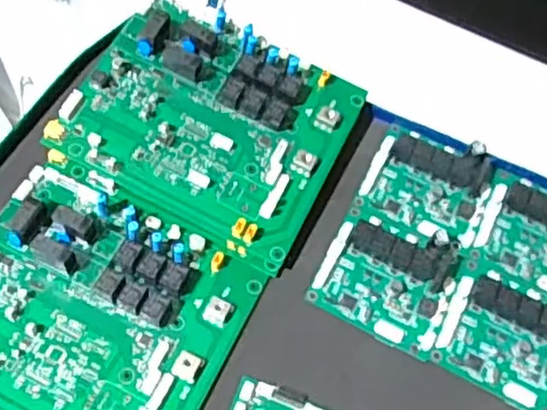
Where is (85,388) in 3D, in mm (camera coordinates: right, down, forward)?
(-125, 122, 437)

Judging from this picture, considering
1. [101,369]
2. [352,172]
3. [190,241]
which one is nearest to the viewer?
[101,369]

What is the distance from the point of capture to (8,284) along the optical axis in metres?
0.466

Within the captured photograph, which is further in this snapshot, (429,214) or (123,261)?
(429,214)

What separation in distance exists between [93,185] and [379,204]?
22.4 cm

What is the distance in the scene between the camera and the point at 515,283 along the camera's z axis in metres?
0.512

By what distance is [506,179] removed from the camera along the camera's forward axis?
0.553 m

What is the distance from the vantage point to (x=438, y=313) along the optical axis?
0.491 meters

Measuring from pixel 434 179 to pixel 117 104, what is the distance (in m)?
0.259

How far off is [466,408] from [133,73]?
348mm

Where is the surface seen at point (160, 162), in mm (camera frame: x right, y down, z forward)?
(-85, -32, 501)

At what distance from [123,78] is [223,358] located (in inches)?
9.10

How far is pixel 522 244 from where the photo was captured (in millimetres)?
529

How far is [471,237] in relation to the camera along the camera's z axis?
52.6 centimetres

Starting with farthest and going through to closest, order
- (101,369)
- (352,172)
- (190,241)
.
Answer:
(352,172), (190,241), (101,369)

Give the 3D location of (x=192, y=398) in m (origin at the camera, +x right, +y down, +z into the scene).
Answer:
(-0.054, 0.129, 0.442)

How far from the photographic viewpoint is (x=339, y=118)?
54.0 centimetres

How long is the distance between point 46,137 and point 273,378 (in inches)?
9.52

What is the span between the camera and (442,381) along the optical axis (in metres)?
0.472

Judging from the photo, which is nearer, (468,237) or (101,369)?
(101,369)

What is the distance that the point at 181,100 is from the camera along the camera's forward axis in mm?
526

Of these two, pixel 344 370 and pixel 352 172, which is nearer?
pixel 344 370

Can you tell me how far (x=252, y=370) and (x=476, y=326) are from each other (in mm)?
165
